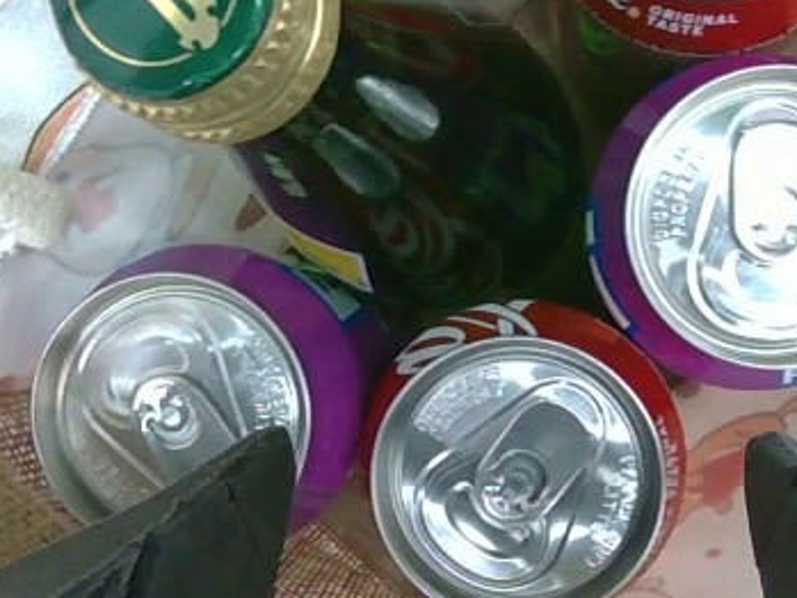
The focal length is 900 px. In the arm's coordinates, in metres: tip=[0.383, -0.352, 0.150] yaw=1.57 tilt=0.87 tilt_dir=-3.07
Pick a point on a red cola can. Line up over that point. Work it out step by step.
Red cola can: at (526, 437)
Where the gripper would land: (526, 448)
Error right in the image ≈ 0.000 m
Error up in the image ≈ 0.002 m
Image right, in the arm's axes = (cos(yaw), sin(yaw)) = (cos(1.57), sin(1.57)) = (0.001, 1.000)
Image up, in the arm's axes = (-sin(yaw), cos(yaw)) = (-1.000, 0.001)
Move = error right * image right + error up * image up = 0.000 * (0.001, 1.000) + 0.002 * (-1.000, 0.001) = (-0.002, 0.000) m
Goal = tip + move = (0.383, -0.352) + (-0.002, 0.000) = (0.381, -0.352) m
Length of the move = sqrt((-0.002)^2 + 0.000^2) = 0.002 m
Lined up to begin with (within 0.02 m)? 0.002 < 0.02, so yes
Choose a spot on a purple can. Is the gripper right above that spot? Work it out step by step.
Purple can: at (759, 208)
Where the gripper would land: (526, 448)
Error right in the image ≈ 0.041 m
Error up in the image ≈ 0.042 m
Image right, in the arm's axes = (cos(yaw), sin(yaw)) = (cos(1.57), sin(1.57)) = (0.001, 1.000)
Image up, in the arm's axes = (-sin(yaw), cos(yaw)) = (-1.000, 0.001)
Move = error right * image right + error up * image up = 0.041 * (0.001, 1.000) + 0.042 * (-1.000, 0.001) = (-0.042, 0.041) m
Goal = tip + move = (0.383, -0.352) + (-0.042, 0.041) = (0.341, -0.311) m
Length of the move = sqrt((-0.042)^2 + 0.041^2) = 0.059 m
Lined up (within 0.02 m)? 0.059 >= 0.02, so no
